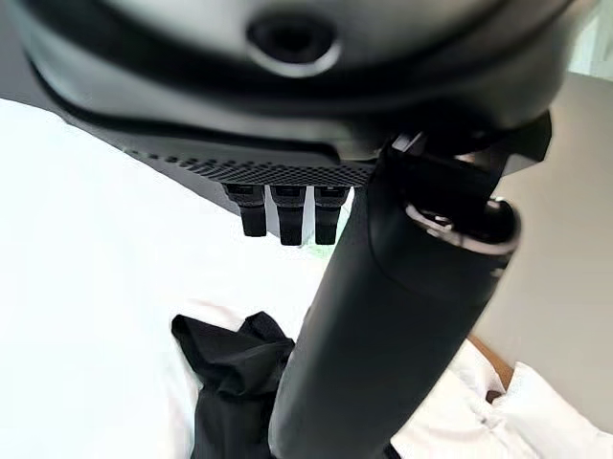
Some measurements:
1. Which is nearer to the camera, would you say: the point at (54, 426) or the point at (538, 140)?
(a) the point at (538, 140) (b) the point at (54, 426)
a
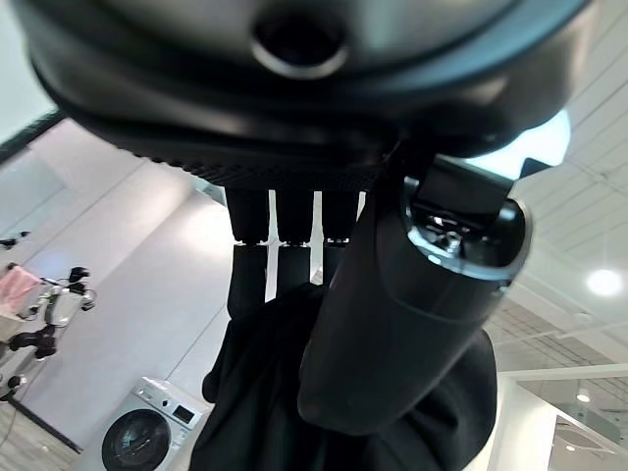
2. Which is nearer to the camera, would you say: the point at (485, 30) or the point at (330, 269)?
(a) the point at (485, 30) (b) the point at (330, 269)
a
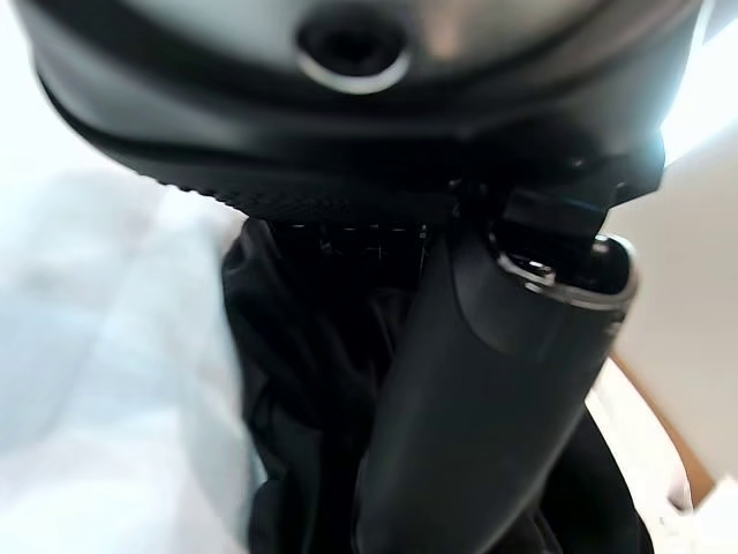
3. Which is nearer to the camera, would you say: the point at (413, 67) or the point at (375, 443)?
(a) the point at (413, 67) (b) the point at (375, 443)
a
